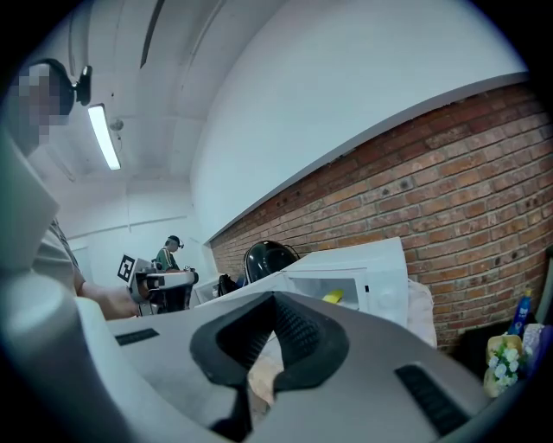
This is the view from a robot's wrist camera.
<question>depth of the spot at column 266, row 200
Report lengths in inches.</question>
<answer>36.8 in</answer>
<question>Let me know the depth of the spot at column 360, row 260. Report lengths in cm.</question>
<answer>34.1 cm</answer>
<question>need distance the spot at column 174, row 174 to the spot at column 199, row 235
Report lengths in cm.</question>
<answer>152.4 cm</answer>
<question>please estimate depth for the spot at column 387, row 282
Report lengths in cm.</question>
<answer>23.2 cm</answer>
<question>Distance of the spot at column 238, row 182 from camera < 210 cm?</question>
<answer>yes</answer>
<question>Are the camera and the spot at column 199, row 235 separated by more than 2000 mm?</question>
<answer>yes</answer>
